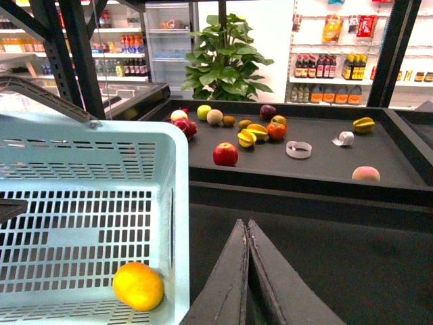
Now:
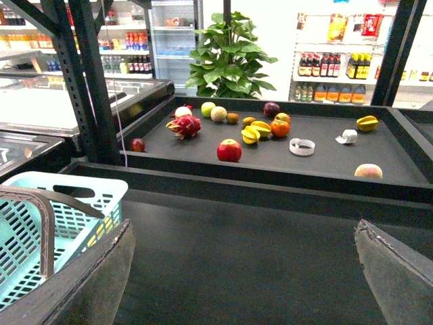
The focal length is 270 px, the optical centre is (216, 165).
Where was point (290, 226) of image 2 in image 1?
[287, 231]
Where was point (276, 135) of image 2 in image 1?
[272, 137]
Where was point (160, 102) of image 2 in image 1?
[155, 106]
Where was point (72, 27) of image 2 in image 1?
[64, 30]
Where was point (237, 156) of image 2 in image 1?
[234, 159]
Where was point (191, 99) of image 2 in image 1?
[187, 102]
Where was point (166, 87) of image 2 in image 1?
[162, 90]
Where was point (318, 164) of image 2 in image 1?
[315, 166]
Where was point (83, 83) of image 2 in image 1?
[76, 87]
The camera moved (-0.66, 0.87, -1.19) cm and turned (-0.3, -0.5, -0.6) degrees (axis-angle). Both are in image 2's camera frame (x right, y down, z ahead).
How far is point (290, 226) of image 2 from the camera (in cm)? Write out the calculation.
Same point in image 1: (287, 231)
Lens distortion: small
Corrected for the turn = (287, 231) rotated by (0.3, 0.5, 0.6) degrees = (289, 230)
Shift in y = 230 - 226 = 4 px, too small to triangulate
Depth by eye: about 73.5 cm
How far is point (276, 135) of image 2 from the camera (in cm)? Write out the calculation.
Same point in image 1: (272, 137)
Lens distortion: small
Corrected for the turn = (272, 137) rotated by (0.3, 0.5, 0.6) degrees = (275, 136)
Shift in x = 275 - 276 = -1 px, too small to triangulate
Depth by eye: about 126.1 cm
